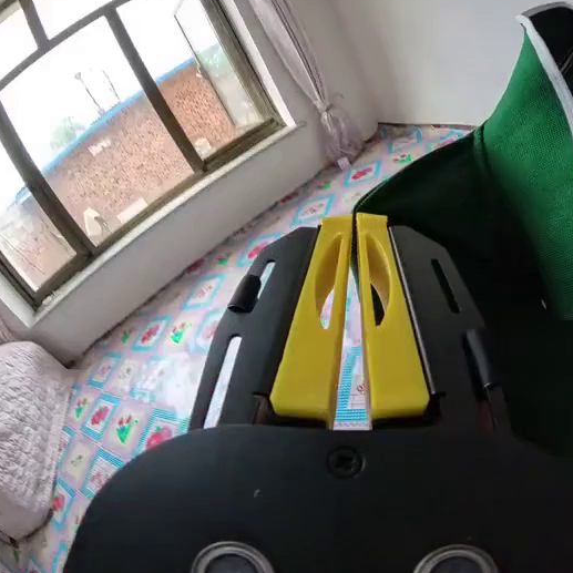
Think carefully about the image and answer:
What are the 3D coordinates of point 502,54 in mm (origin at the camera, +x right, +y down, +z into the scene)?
(982, -1067, 935)

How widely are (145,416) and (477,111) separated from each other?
2238mm

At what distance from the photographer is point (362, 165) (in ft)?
5.996

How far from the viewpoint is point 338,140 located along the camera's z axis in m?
1.868

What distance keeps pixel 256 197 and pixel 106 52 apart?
136.2cm

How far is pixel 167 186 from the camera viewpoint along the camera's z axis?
6.450 ft

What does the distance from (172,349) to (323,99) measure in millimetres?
1677

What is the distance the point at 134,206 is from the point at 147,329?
0.801m

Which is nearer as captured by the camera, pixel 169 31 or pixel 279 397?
pixel 279 397

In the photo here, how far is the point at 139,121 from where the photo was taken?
170.2cm

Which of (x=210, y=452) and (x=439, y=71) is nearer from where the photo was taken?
(x=210, y=452)

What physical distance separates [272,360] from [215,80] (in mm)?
2235

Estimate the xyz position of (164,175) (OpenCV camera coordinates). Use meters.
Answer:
(-0.830, -0.685, 1.922)

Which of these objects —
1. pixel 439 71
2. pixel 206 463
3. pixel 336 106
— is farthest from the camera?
pixel 336 106

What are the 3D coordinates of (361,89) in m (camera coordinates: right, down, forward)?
(0.494, -1.398, 1.873)

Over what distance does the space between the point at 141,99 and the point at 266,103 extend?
32.84 inches

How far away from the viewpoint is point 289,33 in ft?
4.619

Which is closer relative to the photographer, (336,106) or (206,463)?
(206,463)

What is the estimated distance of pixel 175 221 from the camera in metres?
1.867

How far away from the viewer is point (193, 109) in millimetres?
1826

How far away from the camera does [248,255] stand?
1.737m

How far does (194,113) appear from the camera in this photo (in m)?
1.840

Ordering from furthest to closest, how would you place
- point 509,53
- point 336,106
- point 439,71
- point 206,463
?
point 336,106 → point 439,71 → point 509,53 → point 206,463
